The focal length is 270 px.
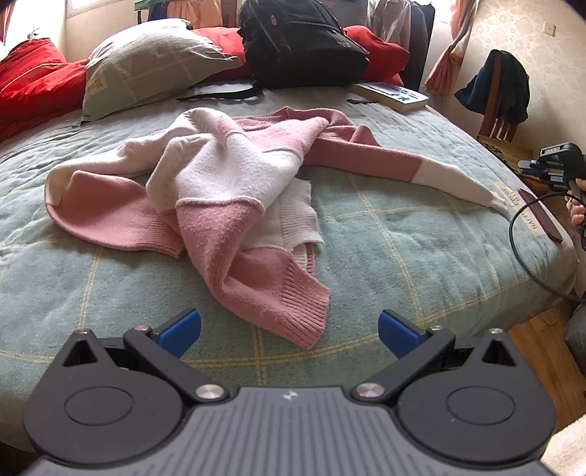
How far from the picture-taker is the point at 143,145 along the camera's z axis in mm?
314

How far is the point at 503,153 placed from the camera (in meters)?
0.910

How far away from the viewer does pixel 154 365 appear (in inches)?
2.69

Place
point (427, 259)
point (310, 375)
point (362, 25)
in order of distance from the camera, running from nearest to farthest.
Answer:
1. point (310, 375)
2. point (427, 259)
3. point (362, 25)

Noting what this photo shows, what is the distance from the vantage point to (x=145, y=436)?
0.040m

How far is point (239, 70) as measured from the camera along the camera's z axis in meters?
0.656

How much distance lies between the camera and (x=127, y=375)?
0.192ft

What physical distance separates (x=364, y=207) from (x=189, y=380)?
30.0 cm

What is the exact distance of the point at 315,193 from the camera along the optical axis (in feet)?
1.108

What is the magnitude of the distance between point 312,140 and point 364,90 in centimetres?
56.8

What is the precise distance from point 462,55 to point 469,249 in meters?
2.018

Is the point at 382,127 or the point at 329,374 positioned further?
the point at 382,127

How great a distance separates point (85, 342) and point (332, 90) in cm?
82.9

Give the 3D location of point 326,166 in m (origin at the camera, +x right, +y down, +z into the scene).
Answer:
(0.052, -0.116, 0.379)

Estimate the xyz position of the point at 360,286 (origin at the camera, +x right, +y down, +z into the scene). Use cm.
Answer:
(6.6, 3.8, 25.0)

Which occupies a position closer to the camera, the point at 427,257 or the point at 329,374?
the point at 329,374

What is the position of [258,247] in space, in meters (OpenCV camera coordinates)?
(-0.028, 0.001, 0.240)

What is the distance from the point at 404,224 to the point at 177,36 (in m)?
0.790

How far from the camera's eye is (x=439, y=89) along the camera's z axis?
1690mm

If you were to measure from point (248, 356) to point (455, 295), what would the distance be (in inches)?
8.90

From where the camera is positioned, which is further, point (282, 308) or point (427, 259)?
point (427, 259)

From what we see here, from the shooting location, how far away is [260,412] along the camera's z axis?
0.173 ft

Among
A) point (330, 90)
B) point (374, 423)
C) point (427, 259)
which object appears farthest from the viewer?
point (330, 90)
